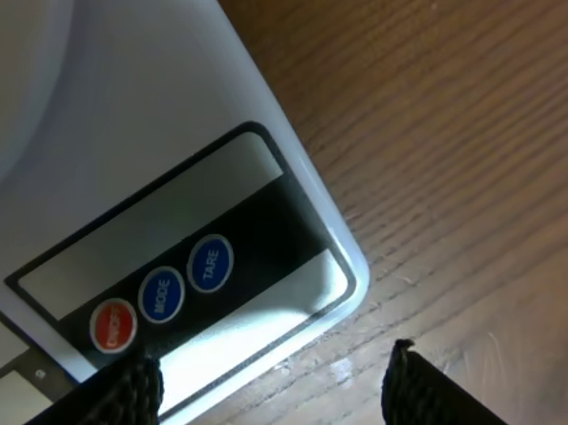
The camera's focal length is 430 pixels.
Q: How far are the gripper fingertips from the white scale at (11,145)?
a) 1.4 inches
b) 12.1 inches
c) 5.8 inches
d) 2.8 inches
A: d) 2.8 inches
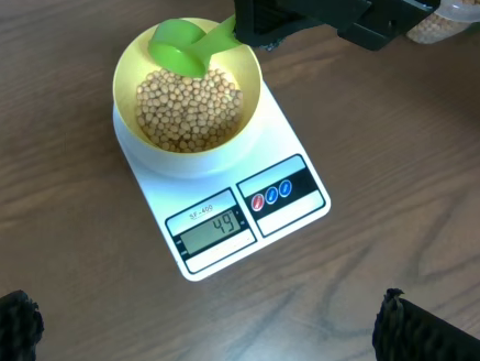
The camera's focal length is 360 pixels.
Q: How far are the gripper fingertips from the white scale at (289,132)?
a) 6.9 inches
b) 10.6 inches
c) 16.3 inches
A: b) 10.6 inches
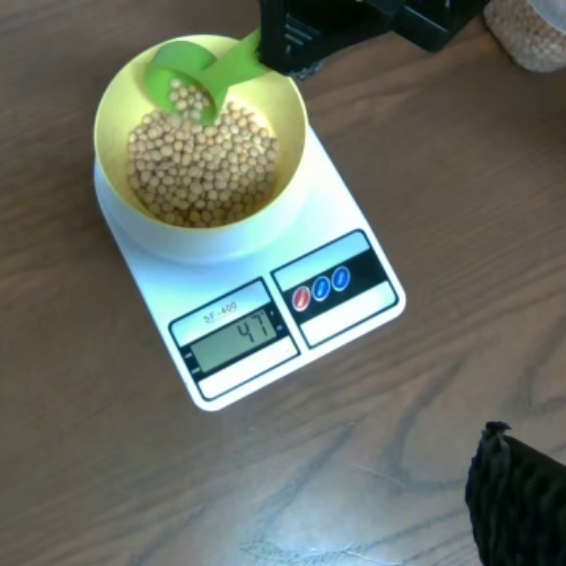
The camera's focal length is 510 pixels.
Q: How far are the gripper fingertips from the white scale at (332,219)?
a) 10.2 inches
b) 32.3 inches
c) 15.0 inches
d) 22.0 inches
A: a) 10.2 inches
